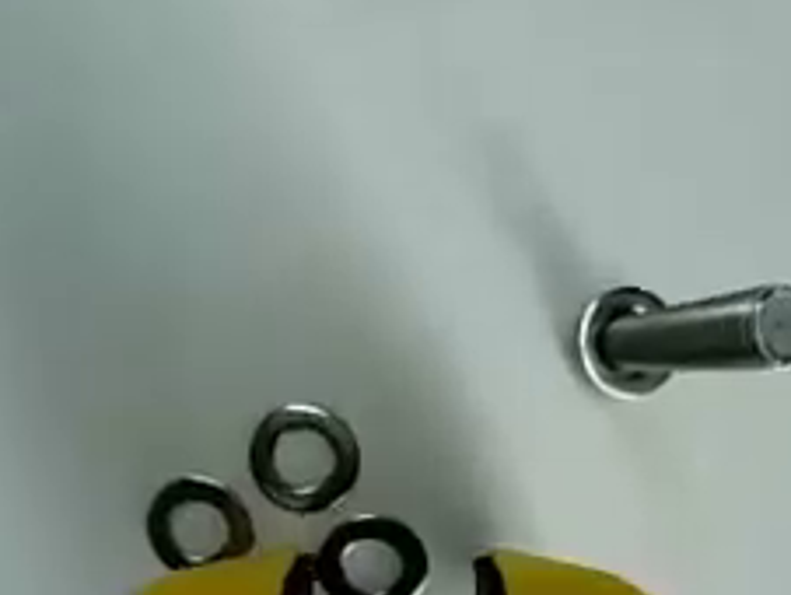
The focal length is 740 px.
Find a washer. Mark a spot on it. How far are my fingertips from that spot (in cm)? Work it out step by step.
Where the fingertips would meet: at (420, 536), depth: about 12.8 cm
Washer: at (299, 418), depth: about 12.8 cm
Ahead = object depth - fingertip depth = 12.8 - 12.8 = 0.0 cm
Right of the fingertips: about -2.2 cm
Down from the fingertips: about -2.3 cm
Distance = sqrt(ahead^2 + right^2 + down^2) = sqrt(0.0^2 + (-2.2)^2 + (-2.3)^2) = 3.2 cm
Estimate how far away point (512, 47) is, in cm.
14.1
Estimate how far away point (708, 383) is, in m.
0.129
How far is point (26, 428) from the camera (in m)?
0.129
